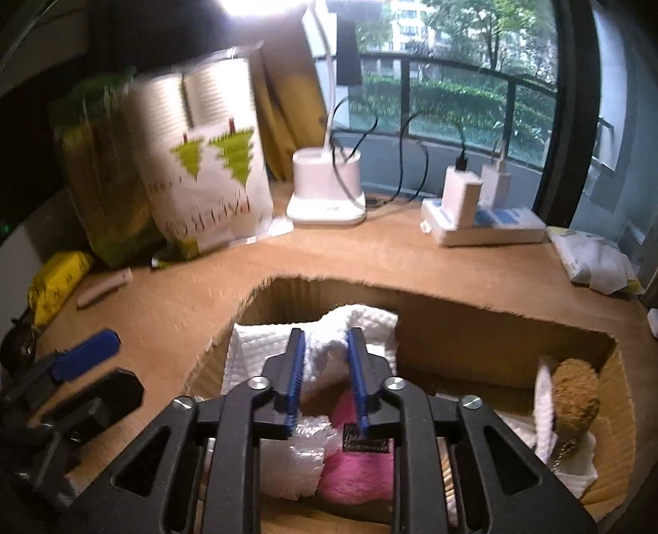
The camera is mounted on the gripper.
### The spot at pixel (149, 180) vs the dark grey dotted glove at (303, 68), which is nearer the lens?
Can't see any dark grey dotted glove

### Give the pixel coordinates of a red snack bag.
Not in this picture

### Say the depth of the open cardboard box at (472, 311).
~0.122 m

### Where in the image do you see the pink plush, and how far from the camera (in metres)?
(357, 472), 0.092 m

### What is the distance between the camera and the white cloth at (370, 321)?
~0.130 m

